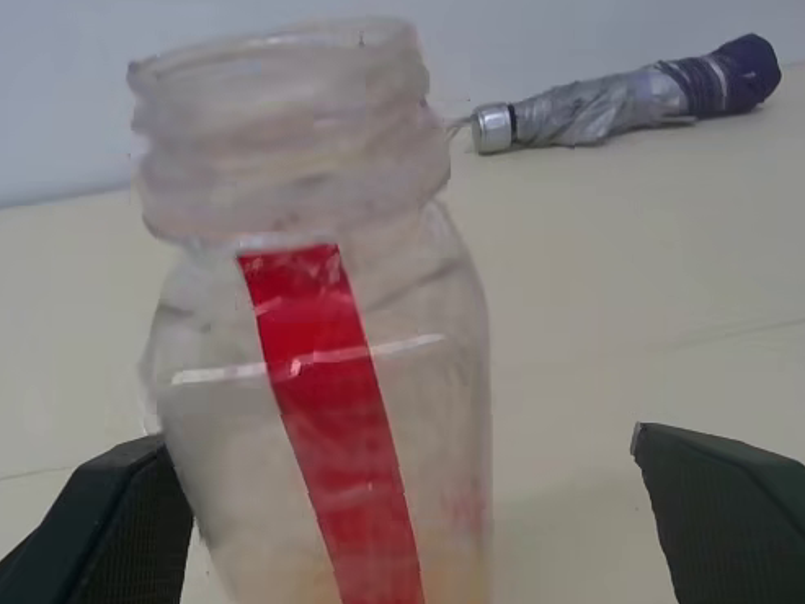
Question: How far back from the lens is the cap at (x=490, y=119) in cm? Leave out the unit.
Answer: 48.4

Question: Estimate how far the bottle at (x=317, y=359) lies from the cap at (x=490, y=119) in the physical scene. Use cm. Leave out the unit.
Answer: 46.5

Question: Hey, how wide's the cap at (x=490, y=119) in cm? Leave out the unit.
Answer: 2.9

